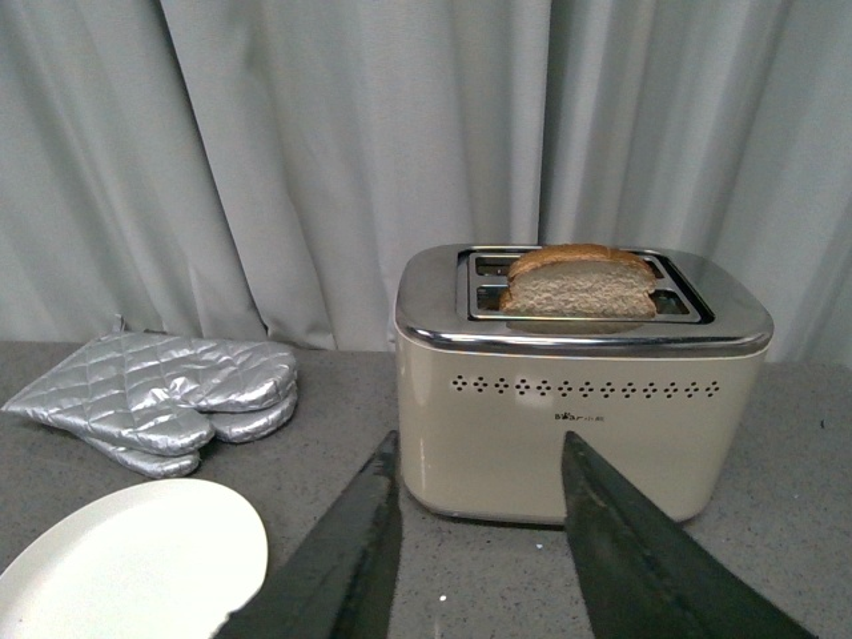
I need to center on the bread at pixel (566,280). Shift left or right?
Right.
Is the toaster at pixel (495,385) positioned less than 0.1 m from the arm's fingertips? Return a boolean.
False
How much further along its pointing direction must the tool tip go to reach the level of the bread at pixel (566,280)?
0.226 m.
